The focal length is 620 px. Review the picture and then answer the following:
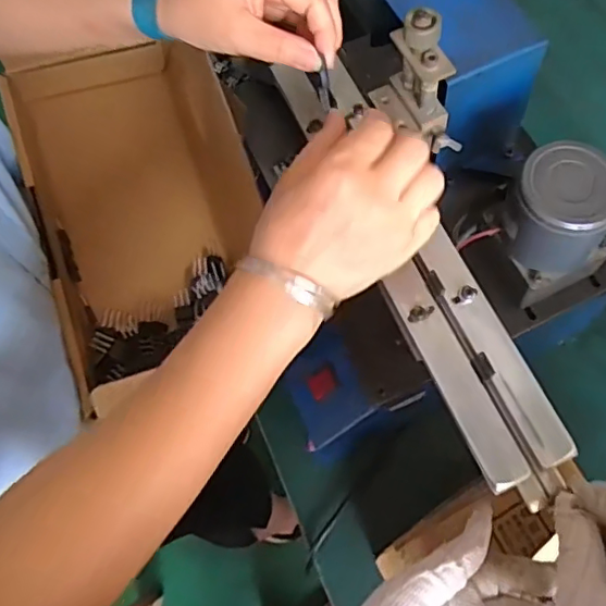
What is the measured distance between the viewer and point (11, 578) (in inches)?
11.06

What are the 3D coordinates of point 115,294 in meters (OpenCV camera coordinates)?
(-0.175, -0.013, 0.605)

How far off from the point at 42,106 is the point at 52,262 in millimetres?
168

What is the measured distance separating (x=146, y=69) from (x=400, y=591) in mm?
529

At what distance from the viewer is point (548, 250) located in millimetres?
483

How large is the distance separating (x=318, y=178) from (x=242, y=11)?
0.465ft

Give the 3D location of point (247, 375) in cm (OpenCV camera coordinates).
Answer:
(-2.8, 3.7, 34.2)

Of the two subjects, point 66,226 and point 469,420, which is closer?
point 469,420

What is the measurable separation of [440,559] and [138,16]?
39.4 centimetres

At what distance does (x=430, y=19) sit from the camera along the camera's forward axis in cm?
36.0

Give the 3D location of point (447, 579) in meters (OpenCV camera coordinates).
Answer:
(0.082, 0.150, 0.361)

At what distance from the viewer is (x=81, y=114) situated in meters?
0.61

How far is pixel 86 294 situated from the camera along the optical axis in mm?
588

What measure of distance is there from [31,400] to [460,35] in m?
0.43

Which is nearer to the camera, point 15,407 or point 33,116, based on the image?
point 15,407

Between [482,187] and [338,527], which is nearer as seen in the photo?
[482,187]

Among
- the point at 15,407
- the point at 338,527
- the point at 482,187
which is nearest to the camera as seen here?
the point at 15,407

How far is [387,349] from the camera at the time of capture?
518 mm

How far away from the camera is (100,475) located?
298mm

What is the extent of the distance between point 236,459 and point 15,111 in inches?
22.66

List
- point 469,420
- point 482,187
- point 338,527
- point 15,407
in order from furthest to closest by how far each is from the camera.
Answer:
point 338,527 > point 482,187 > point 15,407 > point 469,420

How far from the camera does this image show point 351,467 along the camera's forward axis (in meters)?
0.68

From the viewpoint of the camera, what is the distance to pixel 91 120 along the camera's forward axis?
2.011 ft
